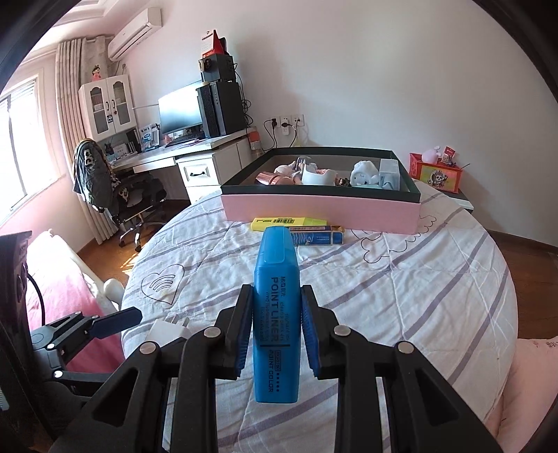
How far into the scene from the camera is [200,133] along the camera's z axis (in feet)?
4.802

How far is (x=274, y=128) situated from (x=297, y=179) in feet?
4.022

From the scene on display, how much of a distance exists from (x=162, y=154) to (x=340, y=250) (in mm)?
1408

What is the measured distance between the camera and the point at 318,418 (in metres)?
0.102

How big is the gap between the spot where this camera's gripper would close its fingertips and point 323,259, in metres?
0.119

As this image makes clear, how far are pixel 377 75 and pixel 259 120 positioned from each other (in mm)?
900

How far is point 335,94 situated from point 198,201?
122.9 centimetres

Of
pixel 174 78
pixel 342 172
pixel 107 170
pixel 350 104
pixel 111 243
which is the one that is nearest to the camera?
pixel 342 172

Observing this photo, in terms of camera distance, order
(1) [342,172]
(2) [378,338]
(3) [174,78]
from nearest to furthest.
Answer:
(2) [378,338] < (1) [342,172] < (3) [174,78]

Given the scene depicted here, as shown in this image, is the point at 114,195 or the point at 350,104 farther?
the point at 114,195

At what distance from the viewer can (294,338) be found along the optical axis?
0.099 metres

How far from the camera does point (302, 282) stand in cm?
21.2

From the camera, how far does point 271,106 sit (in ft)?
4.298

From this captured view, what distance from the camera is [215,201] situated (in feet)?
1.308

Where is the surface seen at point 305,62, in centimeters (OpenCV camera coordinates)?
(19.8, -115.2, 104.5)

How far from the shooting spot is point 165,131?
60.53 inches

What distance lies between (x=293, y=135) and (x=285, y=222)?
51.00 inches

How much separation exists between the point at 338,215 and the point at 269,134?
136.8 centimetres

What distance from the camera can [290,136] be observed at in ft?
4.534

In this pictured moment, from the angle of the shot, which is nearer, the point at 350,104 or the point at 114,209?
the point at 350,104

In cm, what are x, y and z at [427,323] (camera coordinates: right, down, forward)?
(13.2, 7.4, 14.2)

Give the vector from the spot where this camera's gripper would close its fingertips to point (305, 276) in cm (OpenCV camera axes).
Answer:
(3.0, 0.2, 8.9)

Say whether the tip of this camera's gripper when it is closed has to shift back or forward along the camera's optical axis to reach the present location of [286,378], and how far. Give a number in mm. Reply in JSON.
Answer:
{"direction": "back", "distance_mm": 38}

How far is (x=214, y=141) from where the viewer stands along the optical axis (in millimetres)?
1068

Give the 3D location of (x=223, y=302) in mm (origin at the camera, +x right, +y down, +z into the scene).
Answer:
(-50, 62, 199)

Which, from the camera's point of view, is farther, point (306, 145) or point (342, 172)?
point (306, 145)

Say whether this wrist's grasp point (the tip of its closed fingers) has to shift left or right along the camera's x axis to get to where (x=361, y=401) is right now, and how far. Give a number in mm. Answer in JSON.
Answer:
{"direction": "right", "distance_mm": 22}
